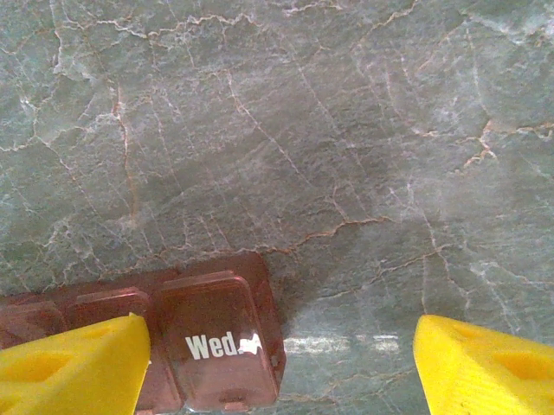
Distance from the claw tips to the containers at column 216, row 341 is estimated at 18 mm.
